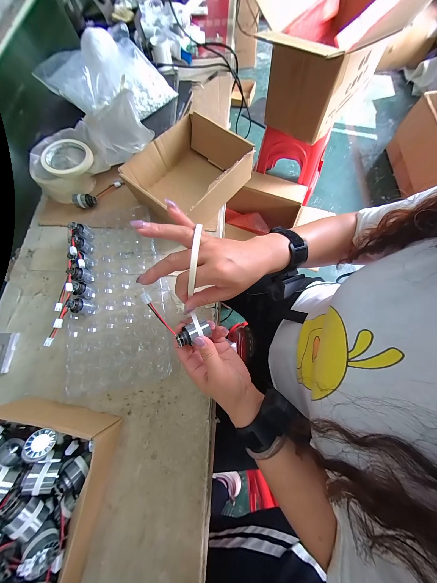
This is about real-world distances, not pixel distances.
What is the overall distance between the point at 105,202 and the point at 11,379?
0.387m

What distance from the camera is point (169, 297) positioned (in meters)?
0.358

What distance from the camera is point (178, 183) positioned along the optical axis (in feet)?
1.482

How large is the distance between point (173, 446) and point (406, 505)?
0.271 m

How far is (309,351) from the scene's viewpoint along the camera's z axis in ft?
0.976

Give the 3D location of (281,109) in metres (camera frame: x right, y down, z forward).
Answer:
(0.285, -0.820, 0.842)

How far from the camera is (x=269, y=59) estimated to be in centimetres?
163.3

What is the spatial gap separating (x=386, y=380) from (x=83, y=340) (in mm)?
421

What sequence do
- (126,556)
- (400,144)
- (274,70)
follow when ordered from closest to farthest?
1. (126,556)
2. (274,70)
3. (400,144)

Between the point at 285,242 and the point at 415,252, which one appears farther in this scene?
the point at 285,242

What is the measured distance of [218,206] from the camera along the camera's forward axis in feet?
1.479

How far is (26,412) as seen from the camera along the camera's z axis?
26.6cm

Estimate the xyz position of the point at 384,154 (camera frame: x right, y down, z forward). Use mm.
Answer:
(1119, -921, 1255)

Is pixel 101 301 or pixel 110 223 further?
pixel 110 223

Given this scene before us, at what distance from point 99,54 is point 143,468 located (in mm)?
745

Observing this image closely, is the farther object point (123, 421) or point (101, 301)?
point (101, 301)

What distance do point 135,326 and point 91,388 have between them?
120 mm

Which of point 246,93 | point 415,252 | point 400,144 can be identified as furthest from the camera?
point 246,93

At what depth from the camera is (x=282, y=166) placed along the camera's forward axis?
1295 mm

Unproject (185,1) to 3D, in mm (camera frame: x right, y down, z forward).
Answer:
(-105, -920, 592)

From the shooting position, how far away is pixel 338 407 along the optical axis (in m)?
0.182

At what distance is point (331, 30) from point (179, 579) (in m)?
1.527

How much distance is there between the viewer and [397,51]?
1.333m
